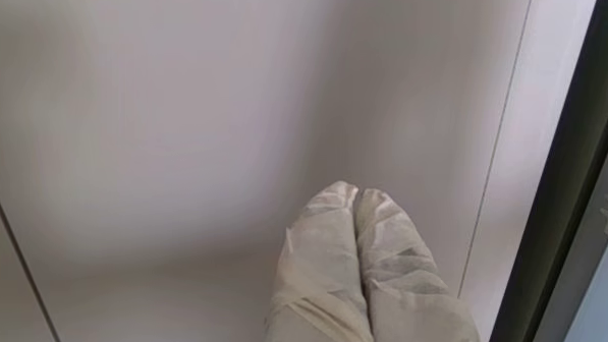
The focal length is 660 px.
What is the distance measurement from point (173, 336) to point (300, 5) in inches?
15.10

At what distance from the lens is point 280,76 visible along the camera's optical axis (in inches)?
21.17

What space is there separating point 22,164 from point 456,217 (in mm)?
433

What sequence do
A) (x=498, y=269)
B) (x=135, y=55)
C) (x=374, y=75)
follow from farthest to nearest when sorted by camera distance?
(x=498, y=269) → (x=374, y=75) → (x=135, y=55)

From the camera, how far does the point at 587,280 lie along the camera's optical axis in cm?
72.1

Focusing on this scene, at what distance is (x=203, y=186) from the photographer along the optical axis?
584 mm

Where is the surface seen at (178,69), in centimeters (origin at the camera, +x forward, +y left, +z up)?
(50.6, 9.4, 7.5)

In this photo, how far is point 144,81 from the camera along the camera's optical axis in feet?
1.652

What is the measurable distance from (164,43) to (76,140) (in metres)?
0.105

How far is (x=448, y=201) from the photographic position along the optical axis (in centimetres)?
69.4

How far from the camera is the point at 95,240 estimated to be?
58.6 centimetres

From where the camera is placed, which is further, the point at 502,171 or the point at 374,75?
the point at 502,171

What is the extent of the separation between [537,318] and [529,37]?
0.403 metres

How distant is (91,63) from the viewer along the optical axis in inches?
18.96

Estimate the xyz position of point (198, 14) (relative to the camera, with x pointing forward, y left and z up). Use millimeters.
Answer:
(484, 75, 109)

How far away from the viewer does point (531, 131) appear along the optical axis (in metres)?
0.667

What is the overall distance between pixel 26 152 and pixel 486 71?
1.275ft

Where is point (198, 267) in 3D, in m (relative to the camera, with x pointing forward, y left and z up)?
(0.646, 0.104, -0.094)

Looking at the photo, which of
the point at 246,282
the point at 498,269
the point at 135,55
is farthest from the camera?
the point at 498,269

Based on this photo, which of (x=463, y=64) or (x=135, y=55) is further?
(x=463, y=64)

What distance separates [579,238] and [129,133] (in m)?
0.484

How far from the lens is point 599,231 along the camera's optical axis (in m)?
0.687

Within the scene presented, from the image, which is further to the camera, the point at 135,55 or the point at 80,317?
the point at 80,317
